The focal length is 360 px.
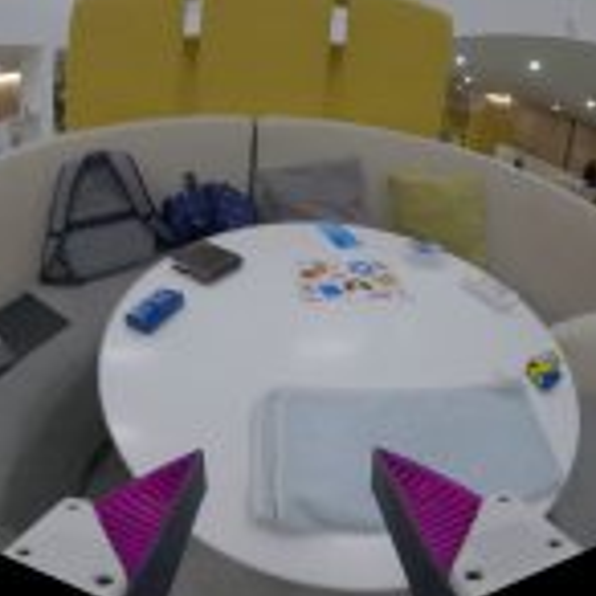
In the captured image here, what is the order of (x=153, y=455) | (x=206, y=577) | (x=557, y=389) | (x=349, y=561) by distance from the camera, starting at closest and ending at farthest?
(x=349, y=561), (x=153, y=455), (x=557, y=389), (x=206, y=577)

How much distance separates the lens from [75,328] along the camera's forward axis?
0.84 m

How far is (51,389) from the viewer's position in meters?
0.68

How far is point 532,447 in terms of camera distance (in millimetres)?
362

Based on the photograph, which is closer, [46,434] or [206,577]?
[46,434]

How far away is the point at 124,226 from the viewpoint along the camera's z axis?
3.669ft

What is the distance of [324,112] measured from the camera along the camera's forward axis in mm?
1474

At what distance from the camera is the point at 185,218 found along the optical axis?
1.21 m

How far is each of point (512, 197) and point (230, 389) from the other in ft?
4.62

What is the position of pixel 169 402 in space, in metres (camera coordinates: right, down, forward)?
(-0.156, 0.125, 0.402)

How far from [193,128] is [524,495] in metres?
1.48

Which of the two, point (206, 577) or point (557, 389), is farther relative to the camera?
point (206, 577)

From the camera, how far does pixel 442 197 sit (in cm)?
133.9

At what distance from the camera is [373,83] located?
1422 mm

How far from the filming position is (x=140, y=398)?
1.315ft

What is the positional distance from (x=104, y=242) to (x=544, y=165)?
24.399 ft

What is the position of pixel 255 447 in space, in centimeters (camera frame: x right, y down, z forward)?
(-4.6, 16.1, 36.3)

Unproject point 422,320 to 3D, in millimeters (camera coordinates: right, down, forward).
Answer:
(217, 37, 596)

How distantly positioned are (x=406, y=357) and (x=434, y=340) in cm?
7.5

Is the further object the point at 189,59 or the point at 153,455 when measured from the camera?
the point at 189,59

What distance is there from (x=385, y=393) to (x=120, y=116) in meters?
1.50

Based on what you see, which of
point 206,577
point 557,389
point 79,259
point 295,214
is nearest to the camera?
point 557,389

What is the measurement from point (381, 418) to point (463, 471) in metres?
0.12
